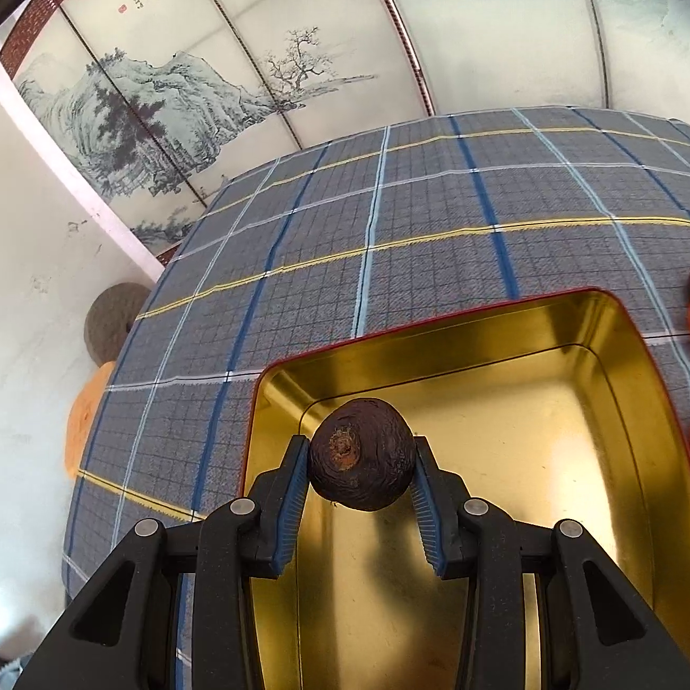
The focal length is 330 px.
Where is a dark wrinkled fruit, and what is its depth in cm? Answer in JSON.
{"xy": [362, 454], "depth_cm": 9.7}
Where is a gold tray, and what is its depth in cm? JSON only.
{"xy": [595, 425], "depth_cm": 12.5}
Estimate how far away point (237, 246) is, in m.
0.351
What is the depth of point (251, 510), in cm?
7.2
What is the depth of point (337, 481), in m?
0.096
